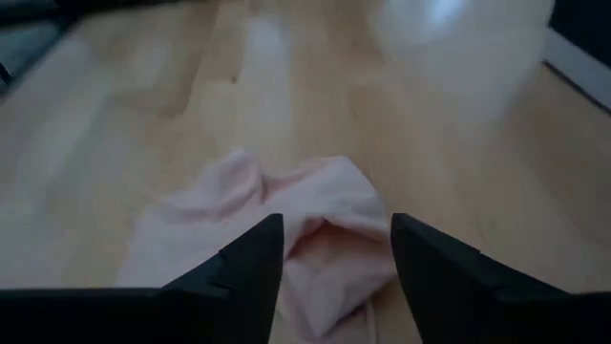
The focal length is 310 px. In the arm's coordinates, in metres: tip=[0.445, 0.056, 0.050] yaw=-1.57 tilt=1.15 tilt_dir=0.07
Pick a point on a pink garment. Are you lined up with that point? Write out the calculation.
Pink garment: at (338, 268)
Spot straight below the gripper: (343, 282)
Offset right in the image ≈ -0.002 m
Offset up in the image ≈ 0.007 m
Image right, in the arm's axes = (cos(yaw), sin(yaw)) = (cos(-1.57), sin(-1.57)) = (0.001, -1.000)
Image up, in the arm's axes = (-sin(yaw), cos(yaw)) = (1.000, 0.001)
Move = offset right * image right + offset up * image up = -0.002 * (0.001, -1.000) + 0.007 * (1.000, 0.001) = (0.007, 0.002) m
New position = tip + move = (0.445, 0.056) + (0.007, 0.002) = (0.452, 0.058) m
Distance to move = sqrt(0.007^2 + 0.002^2) = 0.007 m
Lined up (within 0.02 m)? 0.007 < 0.02, so yes
